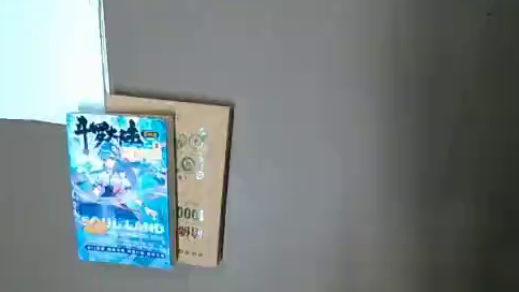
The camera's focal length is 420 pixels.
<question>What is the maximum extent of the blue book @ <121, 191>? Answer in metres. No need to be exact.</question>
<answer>0.21 metres</answer>
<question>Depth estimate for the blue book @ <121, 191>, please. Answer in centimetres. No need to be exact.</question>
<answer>57 centimetres</answer>
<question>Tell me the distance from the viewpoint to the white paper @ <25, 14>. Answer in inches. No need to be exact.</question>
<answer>22 inches</answer>
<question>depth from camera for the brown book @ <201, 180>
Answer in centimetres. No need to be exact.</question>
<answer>58 centimetres</answer>
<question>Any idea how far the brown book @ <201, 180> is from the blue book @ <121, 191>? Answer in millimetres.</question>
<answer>108 millimetres</answer>
